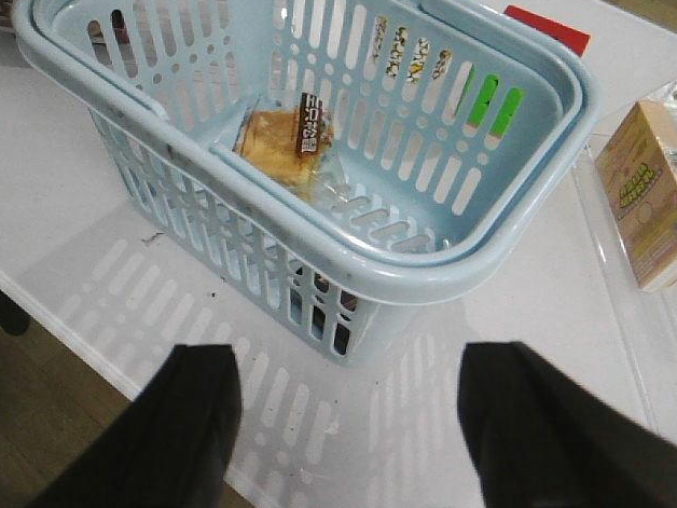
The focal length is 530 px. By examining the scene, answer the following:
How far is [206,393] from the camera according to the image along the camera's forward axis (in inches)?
3.64

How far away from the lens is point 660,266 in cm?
44.0

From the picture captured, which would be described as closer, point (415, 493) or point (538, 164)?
point (538, 164)

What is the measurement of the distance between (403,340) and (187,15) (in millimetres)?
307

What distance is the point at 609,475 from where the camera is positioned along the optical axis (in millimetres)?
69

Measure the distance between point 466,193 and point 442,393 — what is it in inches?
6.56

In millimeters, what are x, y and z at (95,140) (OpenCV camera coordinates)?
(-225, -105, 493)

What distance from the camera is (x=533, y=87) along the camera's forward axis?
349 millimetres

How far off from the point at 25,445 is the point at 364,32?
107.0 centimetres

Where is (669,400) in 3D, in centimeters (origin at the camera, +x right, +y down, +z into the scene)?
(25.6, 11.3, 41.6)

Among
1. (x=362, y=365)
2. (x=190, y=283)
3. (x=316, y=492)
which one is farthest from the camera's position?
(x=190, y=283)

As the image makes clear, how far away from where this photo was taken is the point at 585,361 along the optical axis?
426 mm

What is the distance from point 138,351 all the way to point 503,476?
351 millimetres

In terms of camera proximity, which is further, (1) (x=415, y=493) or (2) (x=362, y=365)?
(2) (x=362, y=365)

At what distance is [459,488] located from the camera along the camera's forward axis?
362 mm

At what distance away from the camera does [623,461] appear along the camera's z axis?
6.9 centimetres

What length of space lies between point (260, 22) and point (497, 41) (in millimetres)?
208

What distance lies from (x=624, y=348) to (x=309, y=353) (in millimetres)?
257

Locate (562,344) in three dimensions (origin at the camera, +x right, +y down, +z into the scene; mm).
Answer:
(180, 73, 433)

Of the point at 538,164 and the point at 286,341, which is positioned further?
the point at 286,341

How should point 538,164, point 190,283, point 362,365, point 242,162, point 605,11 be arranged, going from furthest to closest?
point 605,11 → point 190,283 → point 362,365 → point 538,164 → point 242,162

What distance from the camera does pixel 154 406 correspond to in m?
0.09

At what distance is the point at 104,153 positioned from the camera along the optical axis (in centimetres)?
48.6
